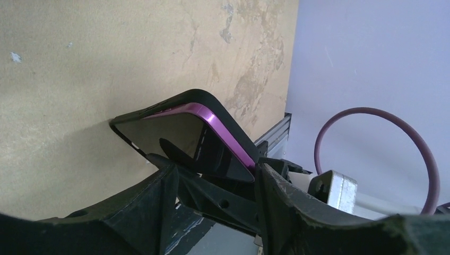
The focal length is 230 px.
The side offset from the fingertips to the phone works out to 2.0 cm to the left.
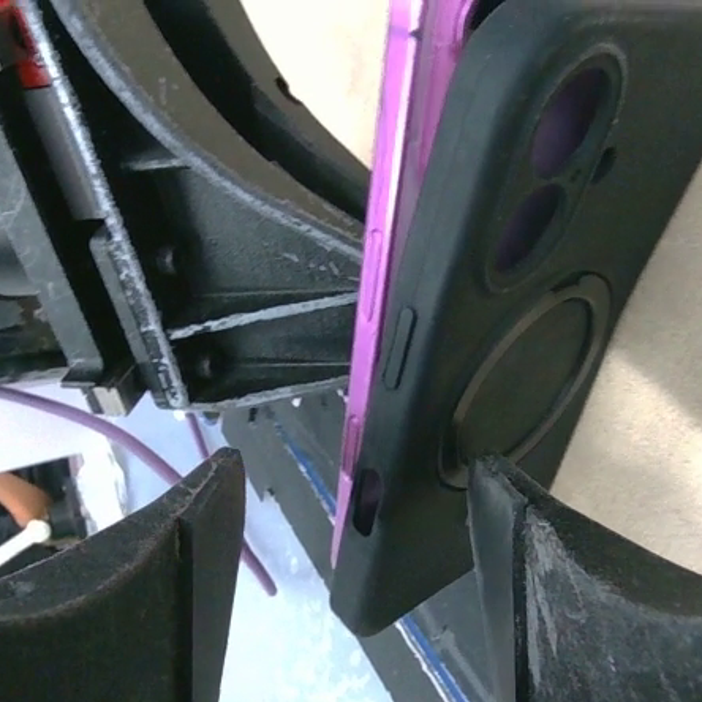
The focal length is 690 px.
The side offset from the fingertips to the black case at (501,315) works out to 2.8 cm to the right.
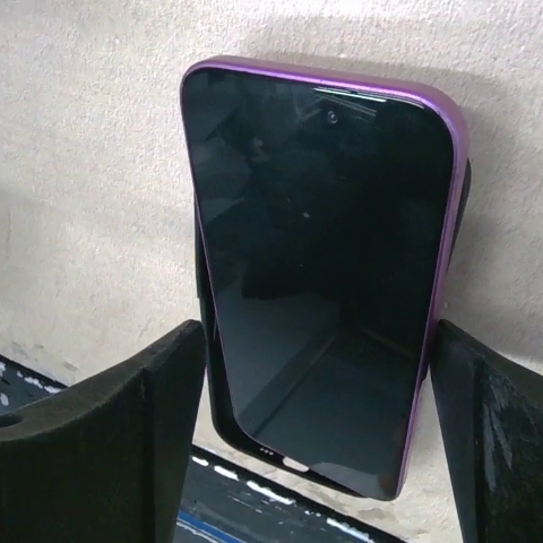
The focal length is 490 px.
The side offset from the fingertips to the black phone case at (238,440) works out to 3.4 cm to the left.
